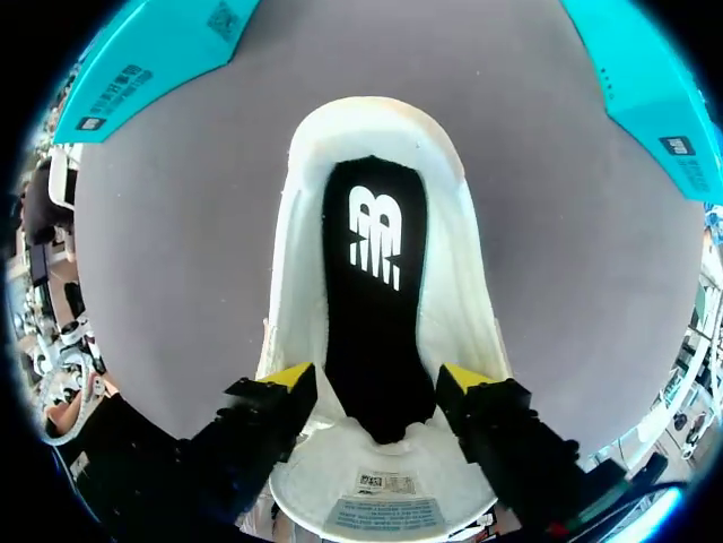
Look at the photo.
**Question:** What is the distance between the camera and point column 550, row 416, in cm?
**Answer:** 22.2

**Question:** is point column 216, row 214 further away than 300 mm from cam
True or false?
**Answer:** false

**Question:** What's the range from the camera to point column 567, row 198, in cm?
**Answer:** 15.4

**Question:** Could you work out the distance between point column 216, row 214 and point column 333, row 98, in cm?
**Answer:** 13.8

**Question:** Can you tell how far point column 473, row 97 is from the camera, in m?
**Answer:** 0.138

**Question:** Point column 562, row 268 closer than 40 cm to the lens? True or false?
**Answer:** true

